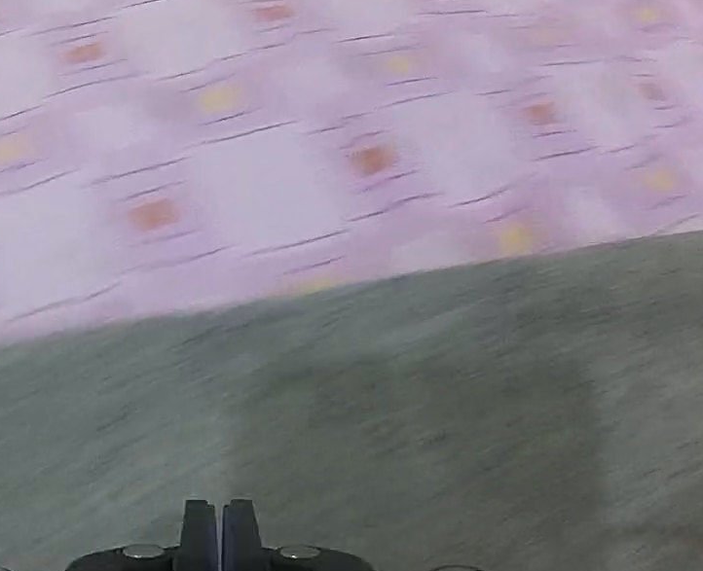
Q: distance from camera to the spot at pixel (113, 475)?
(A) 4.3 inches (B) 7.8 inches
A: (B) 7.8 inches
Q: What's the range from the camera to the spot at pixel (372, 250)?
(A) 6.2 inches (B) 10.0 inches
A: (B) 10.0 inches
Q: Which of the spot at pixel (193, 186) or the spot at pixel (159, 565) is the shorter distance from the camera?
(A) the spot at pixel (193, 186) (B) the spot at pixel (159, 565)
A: (B) the spot at pixel (159, 565)
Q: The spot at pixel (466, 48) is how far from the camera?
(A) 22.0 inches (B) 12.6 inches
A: (B) 12.6 inches
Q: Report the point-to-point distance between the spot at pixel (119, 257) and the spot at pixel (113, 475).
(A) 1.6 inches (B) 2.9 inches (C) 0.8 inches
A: (B) 2.9 inches
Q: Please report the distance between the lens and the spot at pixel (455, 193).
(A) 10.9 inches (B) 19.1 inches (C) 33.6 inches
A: (A) 10.9 inches
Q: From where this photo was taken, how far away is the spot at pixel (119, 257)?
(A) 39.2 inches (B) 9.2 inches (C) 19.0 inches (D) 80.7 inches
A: (B) 9.2 inches
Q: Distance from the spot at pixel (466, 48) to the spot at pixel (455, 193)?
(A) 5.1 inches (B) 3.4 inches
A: (B) 3.4 inches
